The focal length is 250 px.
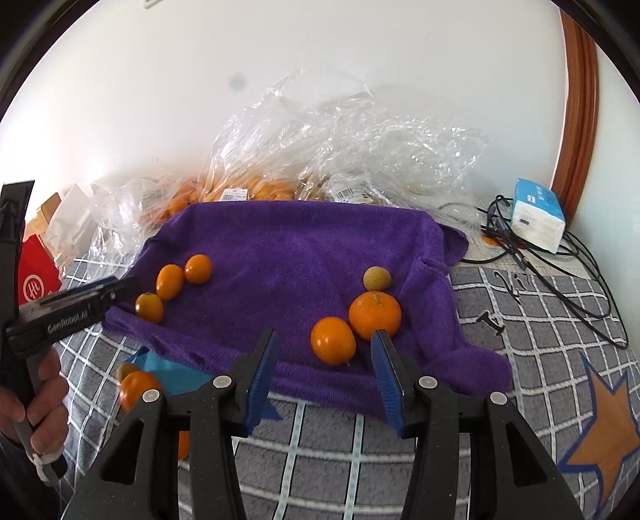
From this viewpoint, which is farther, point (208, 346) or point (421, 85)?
point (421, 85)

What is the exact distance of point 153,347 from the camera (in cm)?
17.8

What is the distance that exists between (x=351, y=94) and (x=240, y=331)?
36.5 centimetres

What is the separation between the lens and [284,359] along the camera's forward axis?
0.594 feet

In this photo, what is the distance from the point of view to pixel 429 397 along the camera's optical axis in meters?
0.066

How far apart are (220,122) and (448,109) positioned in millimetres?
397

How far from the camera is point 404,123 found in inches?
10.92

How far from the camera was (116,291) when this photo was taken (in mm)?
144

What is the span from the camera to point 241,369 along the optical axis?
0.266 feet

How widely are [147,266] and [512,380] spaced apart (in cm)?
39.1

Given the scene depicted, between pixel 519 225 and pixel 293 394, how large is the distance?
0.361 m

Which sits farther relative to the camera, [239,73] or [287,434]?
[239,73]

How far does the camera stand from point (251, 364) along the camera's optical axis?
0.084m

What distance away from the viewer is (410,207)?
29.6 centimetres

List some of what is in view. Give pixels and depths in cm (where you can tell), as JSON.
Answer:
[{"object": "tissue pack", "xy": [537, 220]}, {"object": "mandarin", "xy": [375, 314], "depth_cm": 17.4}, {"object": "small orange", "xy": [333, 340], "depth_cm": 16.5}, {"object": "red box", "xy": [36, 275]}, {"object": "tan longan", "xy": [376, 279], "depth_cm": 21.4}]

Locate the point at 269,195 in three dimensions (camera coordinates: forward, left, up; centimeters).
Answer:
(33.8, 8.0, 11.2)

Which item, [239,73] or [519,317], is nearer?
[519,317]

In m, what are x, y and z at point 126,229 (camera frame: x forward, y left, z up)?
(0.303, 0.323, 0.071)
